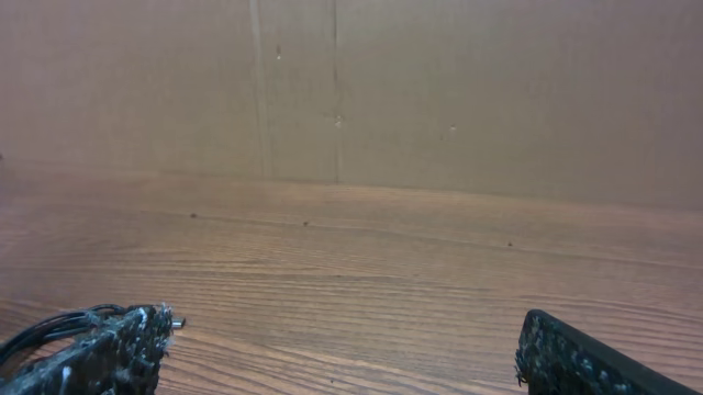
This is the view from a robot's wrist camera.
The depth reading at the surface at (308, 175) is 0.67 meters.
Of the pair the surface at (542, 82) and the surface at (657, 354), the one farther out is the surface at (542, 82).
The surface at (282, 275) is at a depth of 0.42 meters.
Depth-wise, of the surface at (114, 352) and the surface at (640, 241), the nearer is the surface at (114, 352).
